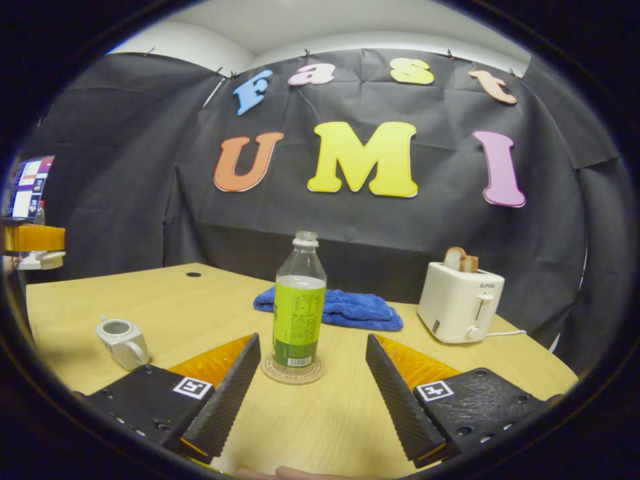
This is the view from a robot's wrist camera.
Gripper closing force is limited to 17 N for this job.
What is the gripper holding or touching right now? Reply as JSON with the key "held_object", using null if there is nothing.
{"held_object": null}
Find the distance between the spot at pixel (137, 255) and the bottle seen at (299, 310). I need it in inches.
40.4
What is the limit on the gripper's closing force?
17 N
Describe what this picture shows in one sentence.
An open two-fingered gripper faces a green-labelled bottle on a round coaster on a wooden table, with a white cup, a blue cloth and a white toaster nearby and colourful letters on a black curtain behind.
